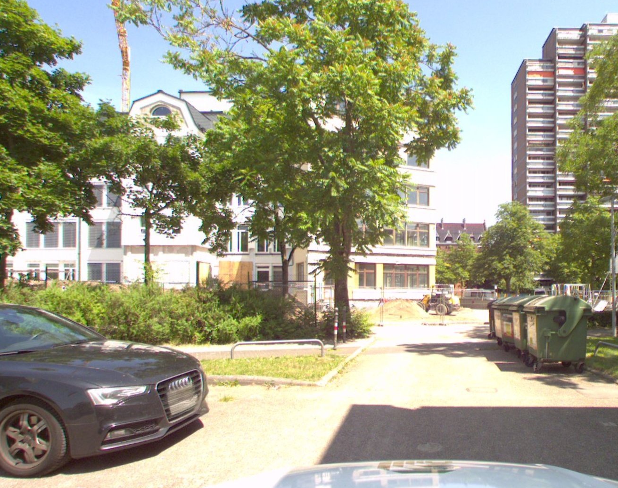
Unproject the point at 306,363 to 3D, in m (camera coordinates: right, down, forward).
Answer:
(-0.01, 2.29, 8.93)

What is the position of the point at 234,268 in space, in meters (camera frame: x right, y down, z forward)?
(-7.15, 2.55, 49.50)

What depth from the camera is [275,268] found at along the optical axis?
2322 inches

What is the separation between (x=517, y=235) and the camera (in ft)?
169

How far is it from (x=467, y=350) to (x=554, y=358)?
163 inches

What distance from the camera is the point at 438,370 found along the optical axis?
321 inches

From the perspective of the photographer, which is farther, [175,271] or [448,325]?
[175,271]

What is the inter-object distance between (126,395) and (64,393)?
17.1 inches

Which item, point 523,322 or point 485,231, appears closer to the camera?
point 523,322

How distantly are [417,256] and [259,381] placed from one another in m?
39.4

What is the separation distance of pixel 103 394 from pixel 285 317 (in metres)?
10.6

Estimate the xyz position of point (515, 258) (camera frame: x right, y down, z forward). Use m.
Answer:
(24.58, 1.56, 50.91)

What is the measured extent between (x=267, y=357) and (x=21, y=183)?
8.98m

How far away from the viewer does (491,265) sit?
51.2 meters

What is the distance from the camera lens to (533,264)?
48412 millimetres

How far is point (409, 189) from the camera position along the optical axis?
566 inches

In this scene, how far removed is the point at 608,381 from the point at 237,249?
4476 cm

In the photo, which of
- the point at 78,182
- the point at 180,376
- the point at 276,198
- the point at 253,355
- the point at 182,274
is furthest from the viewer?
the point at 182,274

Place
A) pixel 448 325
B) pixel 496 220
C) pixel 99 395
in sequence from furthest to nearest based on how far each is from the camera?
pixel 496 220 → pixel 448 325 → pixel 99 395

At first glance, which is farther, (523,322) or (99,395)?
(523,322)

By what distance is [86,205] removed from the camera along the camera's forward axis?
15.0 metres

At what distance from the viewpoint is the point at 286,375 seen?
7.64 metres

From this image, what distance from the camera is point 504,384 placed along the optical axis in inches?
259
